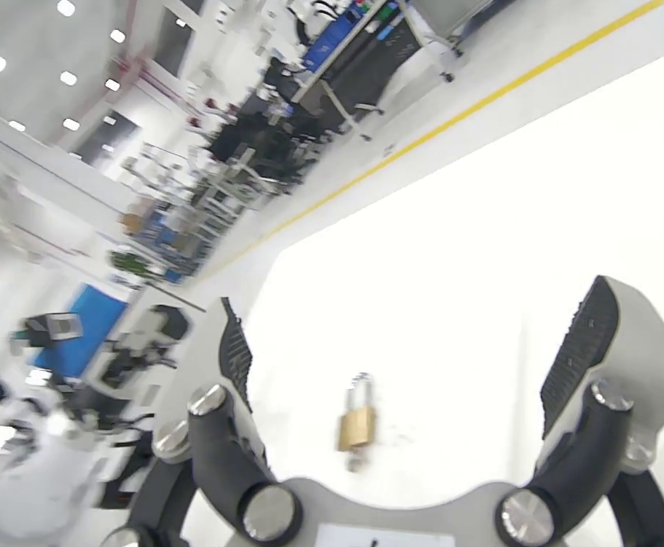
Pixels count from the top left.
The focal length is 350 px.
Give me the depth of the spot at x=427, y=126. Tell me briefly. Looks like 94.6 inches.
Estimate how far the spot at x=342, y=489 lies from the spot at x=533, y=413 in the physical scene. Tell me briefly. Best guess: 7.8 inches.
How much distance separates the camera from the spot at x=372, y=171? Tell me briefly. Roughly 111.1 inches.
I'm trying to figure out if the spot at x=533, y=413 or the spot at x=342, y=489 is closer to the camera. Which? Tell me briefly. The spot at x=533, y=413.
